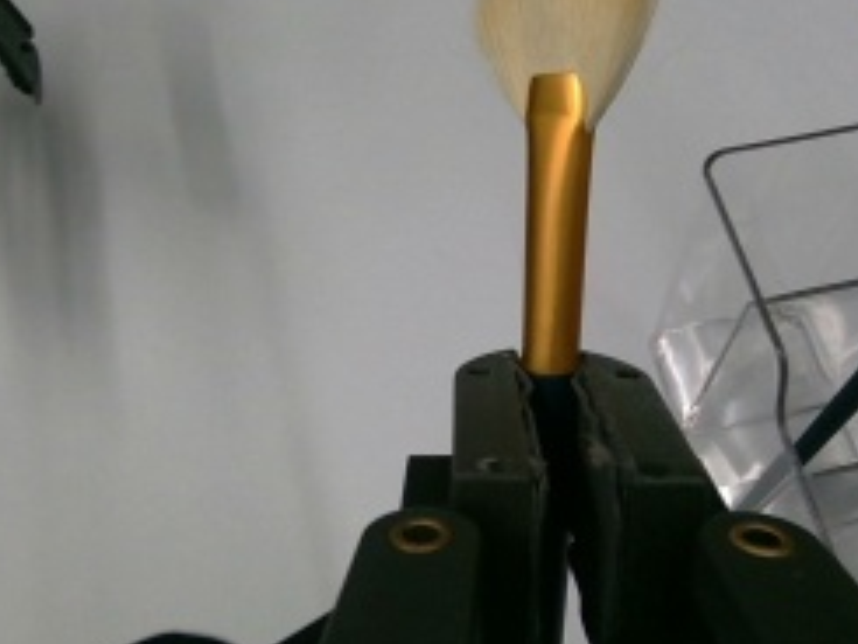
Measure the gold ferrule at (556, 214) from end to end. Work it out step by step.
Actual size ~ 3.6 cm
Endpoints: (554, 373), (559, 75)
Apparent size = sqrt((559 - 554)**2 + (373 - 75)**2) = 298 px
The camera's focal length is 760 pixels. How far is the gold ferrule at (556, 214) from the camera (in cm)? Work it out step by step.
Depth = focal length * actual size / apparent size = 760 * 3.6 / 298 = 9.2 cm
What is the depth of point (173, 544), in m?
0.270
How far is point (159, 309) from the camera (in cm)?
31.3
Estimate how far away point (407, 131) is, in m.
0.346
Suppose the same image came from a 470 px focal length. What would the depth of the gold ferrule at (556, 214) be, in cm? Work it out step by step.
Depth = focal length * actual size / apparent size = 470 * 3.6 / 298 = 5.7 cm
